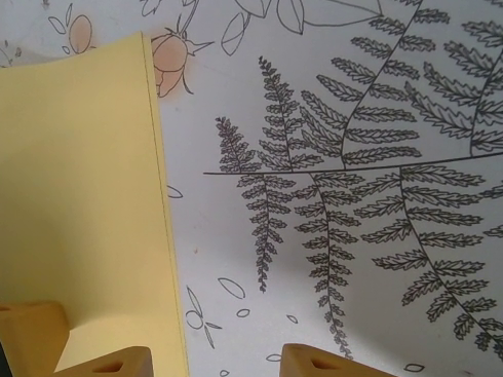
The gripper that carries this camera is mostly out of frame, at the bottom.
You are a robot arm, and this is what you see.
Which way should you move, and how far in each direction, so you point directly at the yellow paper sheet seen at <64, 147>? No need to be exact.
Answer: 6 centimetres to the left / 3 centimetres up
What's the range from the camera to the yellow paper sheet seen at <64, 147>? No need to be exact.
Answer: 15 centimetres
